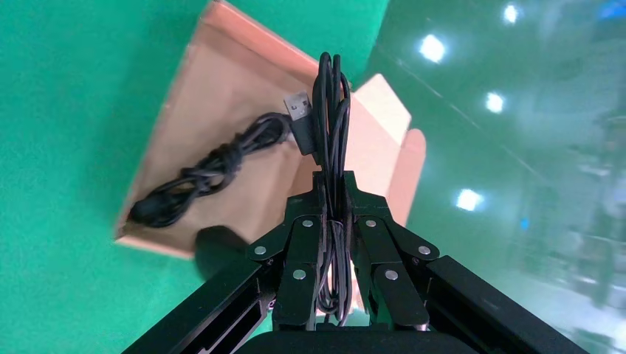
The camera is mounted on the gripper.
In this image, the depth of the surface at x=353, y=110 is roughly 16.0 in.
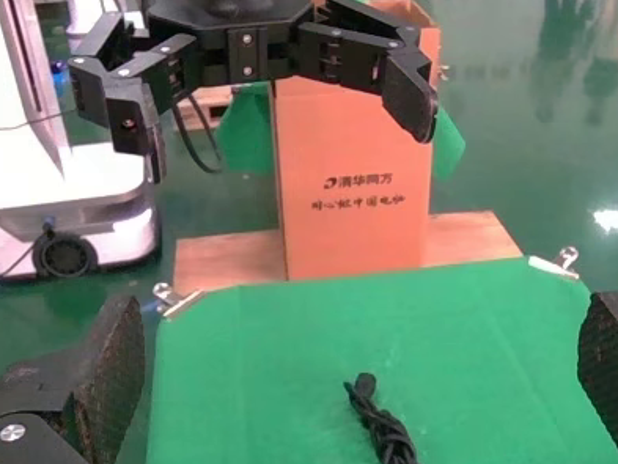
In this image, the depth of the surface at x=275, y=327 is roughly 35.5 in.
